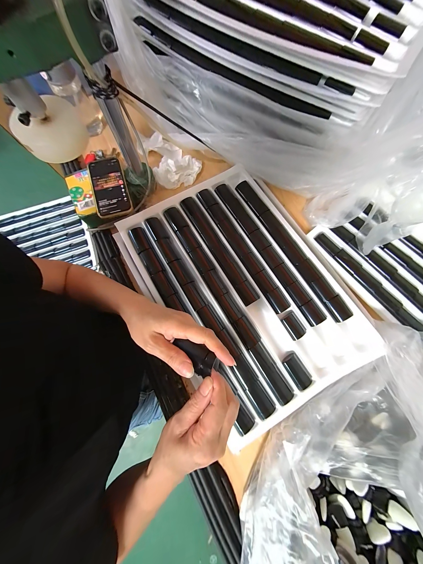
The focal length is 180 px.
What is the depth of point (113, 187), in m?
0.410
